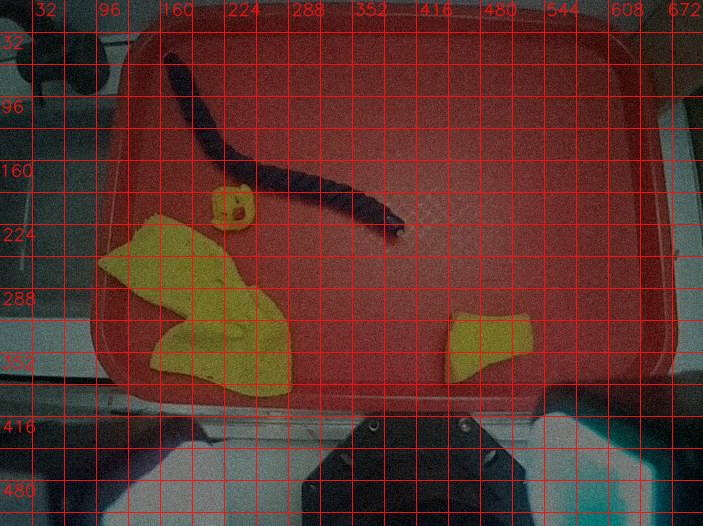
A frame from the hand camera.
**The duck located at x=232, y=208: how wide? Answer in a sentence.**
I'd estimate 3.0 cm.

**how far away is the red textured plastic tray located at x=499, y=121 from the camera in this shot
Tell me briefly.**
30.7 cm from the camera.

